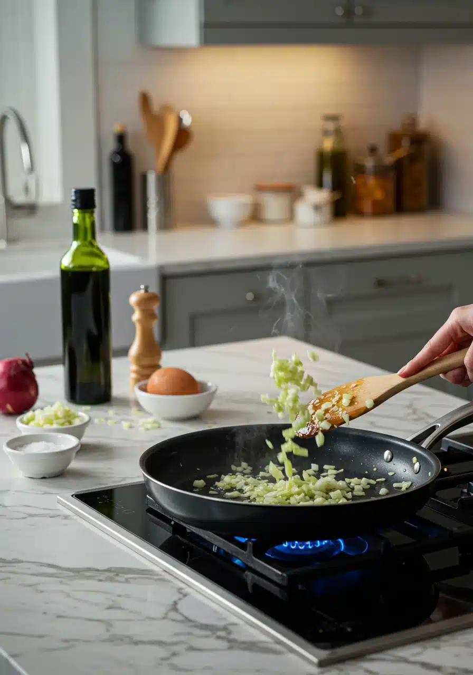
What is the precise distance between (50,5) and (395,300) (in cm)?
153

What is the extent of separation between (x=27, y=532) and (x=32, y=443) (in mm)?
257

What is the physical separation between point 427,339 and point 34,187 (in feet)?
4.76

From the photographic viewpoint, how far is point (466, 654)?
84 centimetres

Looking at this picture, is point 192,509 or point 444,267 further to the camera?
point 444,267

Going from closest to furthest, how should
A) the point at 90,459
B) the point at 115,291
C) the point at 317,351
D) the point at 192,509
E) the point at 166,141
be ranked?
the point at 192,509 → the point at 90,459 → the point at 317,351 → the point at 115,291 → the point at 166,141

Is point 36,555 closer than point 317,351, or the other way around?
point 36,555

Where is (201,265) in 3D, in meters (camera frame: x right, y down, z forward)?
(-0.10, -0.21, 2.86)

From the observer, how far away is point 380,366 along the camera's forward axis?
3.26m

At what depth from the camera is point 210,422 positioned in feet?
5.16

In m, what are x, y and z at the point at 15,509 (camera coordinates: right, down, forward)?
(-0.27, 0.21, 1.20)

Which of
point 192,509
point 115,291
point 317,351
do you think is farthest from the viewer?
point 115,291

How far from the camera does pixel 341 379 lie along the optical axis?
1.80 meters

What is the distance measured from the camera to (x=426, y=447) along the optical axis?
1.19 metres

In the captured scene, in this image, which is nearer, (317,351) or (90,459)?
(90,459)

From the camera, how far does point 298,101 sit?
374 centimetres

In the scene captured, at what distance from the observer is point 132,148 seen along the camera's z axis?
3488 mm

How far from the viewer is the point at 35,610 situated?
3.04 feet

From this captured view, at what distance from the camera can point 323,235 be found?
3.30 meters

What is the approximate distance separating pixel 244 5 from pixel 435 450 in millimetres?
2063

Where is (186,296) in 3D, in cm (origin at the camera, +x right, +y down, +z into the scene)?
(-15, -12, 288)

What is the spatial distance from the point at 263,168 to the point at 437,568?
288 centimetres

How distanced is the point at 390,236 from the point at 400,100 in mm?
972
